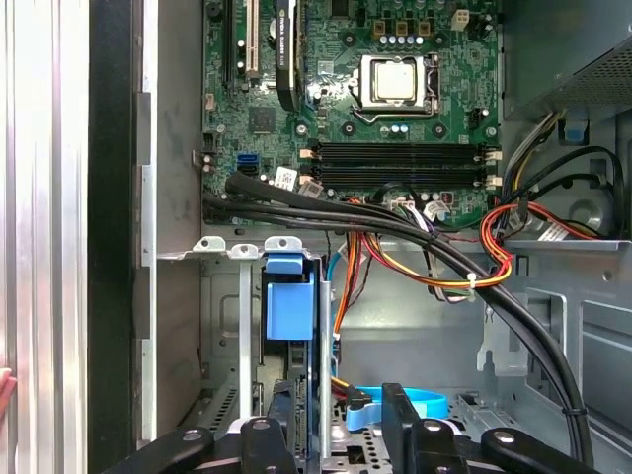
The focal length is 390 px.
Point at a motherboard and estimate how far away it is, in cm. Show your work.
Location: (339, 99)
Edges: (202, 113), (497, 113)
Size in pixels = 497 − 202 = 295 px
Real size ≈ 24.4 cm
Distance from the camera = focal length × real size ÷ size in pixels = 390 × 24.4 ÷ 295 = 32.3 cm
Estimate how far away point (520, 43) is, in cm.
30.4
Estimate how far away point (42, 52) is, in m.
0.336
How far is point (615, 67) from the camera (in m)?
0.233
